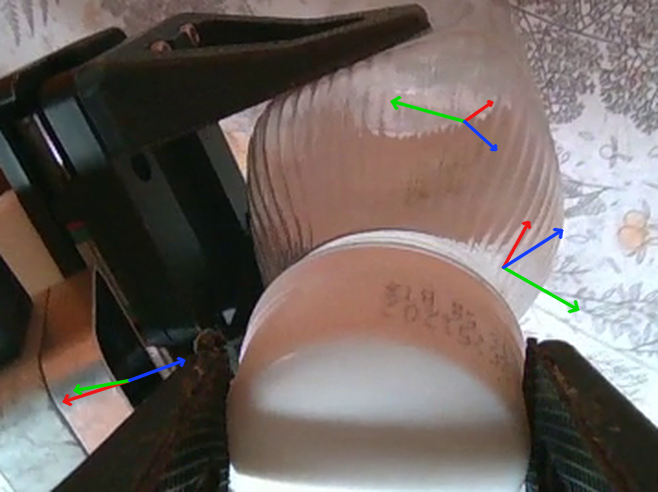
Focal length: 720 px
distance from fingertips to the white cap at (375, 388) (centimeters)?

Roughly 1.1 centimetres.

